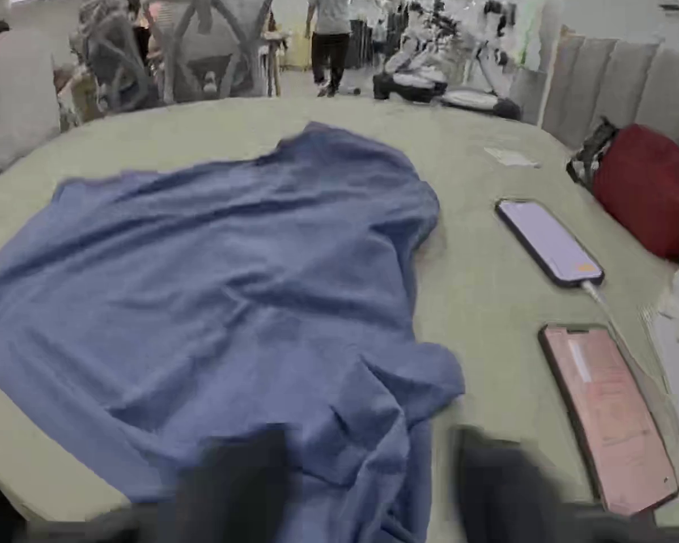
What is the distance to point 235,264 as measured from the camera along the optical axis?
277 millimetres

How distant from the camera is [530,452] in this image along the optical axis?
0.498 feet

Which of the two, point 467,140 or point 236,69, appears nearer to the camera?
point 467,140

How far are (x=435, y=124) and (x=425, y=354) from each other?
699mm

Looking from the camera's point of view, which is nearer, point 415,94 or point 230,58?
point 230,58

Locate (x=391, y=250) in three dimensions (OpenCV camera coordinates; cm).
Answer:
(4.4, -1.8, 27.4)

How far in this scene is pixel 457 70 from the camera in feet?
10.099

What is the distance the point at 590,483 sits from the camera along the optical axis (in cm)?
12.5

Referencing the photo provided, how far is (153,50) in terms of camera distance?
118.9 cm

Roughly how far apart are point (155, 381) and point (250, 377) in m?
0.065

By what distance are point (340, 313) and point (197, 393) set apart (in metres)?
0.116

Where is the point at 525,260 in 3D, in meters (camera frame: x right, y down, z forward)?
(0.194, -0.013, 0.302)

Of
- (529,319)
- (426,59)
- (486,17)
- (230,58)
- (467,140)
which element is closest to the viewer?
(529,319)

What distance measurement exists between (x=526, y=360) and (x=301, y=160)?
38.2cm

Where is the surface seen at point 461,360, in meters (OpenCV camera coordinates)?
(0.085, 0.063, 0.211)

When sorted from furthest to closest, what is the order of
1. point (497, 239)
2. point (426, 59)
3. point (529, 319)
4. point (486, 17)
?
point (426, 59)
point (486, 17)
point (497, 239)
point (529, 319)

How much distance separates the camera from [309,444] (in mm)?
153

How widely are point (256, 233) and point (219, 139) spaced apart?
16.01 inches

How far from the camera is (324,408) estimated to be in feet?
0.541

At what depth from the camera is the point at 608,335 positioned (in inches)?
8.31

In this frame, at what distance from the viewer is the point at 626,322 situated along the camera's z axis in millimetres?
224

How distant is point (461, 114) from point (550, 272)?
76.7cm

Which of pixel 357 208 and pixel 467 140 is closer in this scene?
pixel 357 208
